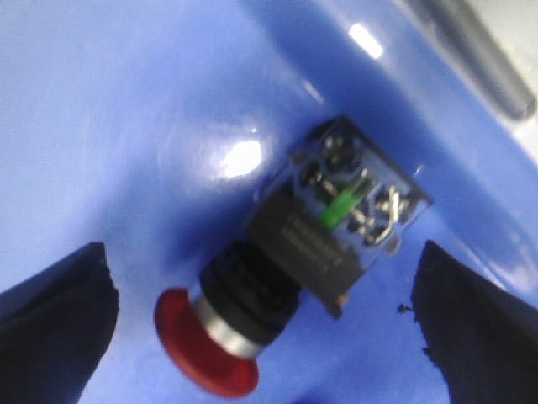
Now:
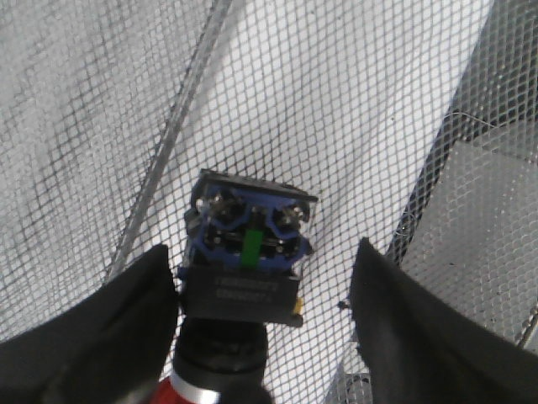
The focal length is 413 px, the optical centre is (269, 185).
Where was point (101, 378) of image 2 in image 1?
on the gripper
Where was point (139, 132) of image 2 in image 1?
out of view
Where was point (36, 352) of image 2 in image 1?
on the gripper
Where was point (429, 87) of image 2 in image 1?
out of view
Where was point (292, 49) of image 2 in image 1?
out of view
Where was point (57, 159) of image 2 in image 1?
out of view
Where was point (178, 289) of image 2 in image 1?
on the gripper
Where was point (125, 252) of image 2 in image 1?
out of view
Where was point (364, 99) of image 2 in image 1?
out of view
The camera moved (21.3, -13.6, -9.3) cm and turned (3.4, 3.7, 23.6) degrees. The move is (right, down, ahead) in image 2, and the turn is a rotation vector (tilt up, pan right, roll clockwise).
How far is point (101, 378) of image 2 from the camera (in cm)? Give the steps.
In image 1: it moves with the camera, so can't triangulate
Estimated depth ≈ 6.4 cm
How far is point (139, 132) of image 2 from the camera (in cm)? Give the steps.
In image 1: out of view, so can't triangulate
Estimated depth ≈ 21.7 cm
